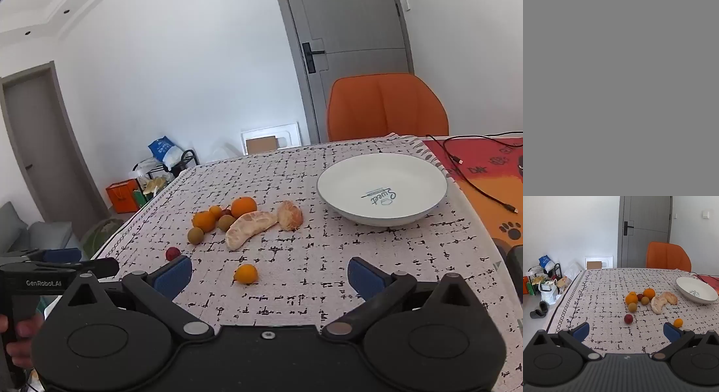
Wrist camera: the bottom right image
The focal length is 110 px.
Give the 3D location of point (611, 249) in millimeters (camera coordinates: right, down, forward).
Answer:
(-153, -714, 1714)

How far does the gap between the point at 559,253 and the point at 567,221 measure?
1.881ft

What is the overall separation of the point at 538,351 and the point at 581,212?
191.8 cm

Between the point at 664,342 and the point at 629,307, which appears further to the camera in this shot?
the point at 629,307

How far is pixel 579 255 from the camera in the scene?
1695 millimetres

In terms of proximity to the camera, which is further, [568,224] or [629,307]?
[568,224]

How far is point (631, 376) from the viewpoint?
0.143 feet

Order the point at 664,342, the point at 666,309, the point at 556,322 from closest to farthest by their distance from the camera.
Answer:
the point at 664,342, the point at 556,322, the point at 666,309

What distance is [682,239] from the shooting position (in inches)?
52.10

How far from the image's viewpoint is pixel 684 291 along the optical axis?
36.6 cm

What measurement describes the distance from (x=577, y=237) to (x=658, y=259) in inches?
53.52

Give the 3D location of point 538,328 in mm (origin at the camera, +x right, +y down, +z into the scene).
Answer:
(-1093, 438, 1136)

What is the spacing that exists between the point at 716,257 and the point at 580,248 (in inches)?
73.50

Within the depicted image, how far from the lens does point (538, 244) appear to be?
1.456 meters

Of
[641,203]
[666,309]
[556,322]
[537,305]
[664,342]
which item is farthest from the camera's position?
[537,305]

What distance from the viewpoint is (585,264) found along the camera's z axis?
175.5 centimetres

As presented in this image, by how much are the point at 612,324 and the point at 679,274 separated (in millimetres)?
512

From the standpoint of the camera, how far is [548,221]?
128.3 cm

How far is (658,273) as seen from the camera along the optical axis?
587mm

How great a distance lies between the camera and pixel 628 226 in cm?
153.1

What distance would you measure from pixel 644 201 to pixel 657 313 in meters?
1.862

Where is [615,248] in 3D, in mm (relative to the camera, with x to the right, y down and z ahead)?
(-97, -739, 1705)

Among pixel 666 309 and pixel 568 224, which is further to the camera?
pixel 568 224
